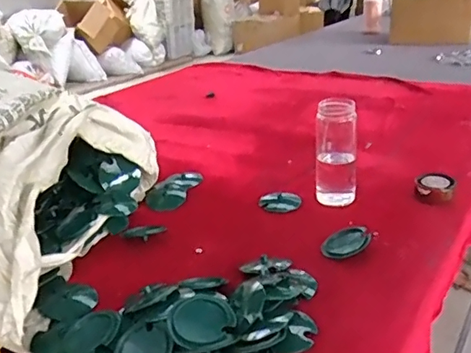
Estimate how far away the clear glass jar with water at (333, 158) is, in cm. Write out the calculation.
Endpoints: (336, 98), (336, 206)
Real size ≈ 19.4 cm
Size in pixels = 206 - 98 = 108 px
Focal length ≈ 500 px
Distance = focal length × real size / size in pixels = 500 × 19.4 / 108 = 89.8 cm
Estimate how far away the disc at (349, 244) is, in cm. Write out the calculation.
Endpoints: (321, 252), (371, 233)
Real size ≈ 8.2 cm
Size in pixels = √((371 - 321)² + (252 - 233)²) = 53 px
Distance = focal length × real size / size in pixels = 500 × 8.2 / 53 = 77.4 cm
